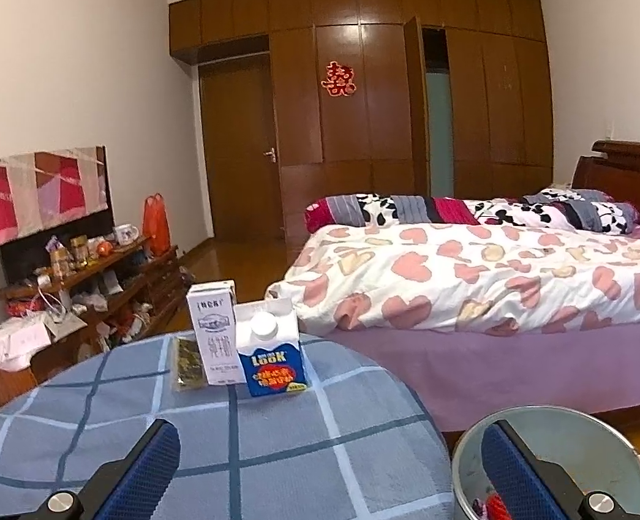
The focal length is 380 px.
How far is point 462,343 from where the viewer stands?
33.75 inches

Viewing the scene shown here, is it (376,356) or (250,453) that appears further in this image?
(376,356)

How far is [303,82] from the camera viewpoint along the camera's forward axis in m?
3.200

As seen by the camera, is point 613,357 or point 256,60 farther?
point 256,60

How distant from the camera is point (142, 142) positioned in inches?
108.17

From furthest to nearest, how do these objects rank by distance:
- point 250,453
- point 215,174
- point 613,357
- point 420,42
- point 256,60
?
1. point 215,174
2. point 256,60
3. point 420,42
4. point 613,357
5. point 250,453

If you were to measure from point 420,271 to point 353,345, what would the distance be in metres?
0.250

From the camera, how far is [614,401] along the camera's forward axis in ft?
2.847

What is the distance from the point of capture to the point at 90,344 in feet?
4.522

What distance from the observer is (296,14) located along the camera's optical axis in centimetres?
302.2

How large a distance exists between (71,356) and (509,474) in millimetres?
1538

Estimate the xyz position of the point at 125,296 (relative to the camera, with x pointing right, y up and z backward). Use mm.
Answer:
(-964, -150, -1701)

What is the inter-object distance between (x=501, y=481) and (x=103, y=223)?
2287mm

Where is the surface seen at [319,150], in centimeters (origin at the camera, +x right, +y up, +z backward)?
(-0.9, 100.8, -337.3)

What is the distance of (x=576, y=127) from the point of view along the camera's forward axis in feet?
8.934

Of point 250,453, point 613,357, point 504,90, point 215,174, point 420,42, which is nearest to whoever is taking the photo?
point 250,453

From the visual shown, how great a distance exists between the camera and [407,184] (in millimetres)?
3376

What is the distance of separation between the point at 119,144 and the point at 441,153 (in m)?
2.781

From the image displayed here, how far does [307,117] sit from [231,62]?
129.4cm

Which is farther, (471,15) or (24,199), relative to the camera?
(471,15)

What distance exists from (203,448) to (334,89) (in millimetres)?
3354

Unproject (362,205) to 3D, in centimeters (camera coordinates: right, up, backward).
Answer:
(20.0, 26.3, -179.7)

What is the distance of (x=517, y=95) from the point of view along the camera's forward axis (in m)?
3.095
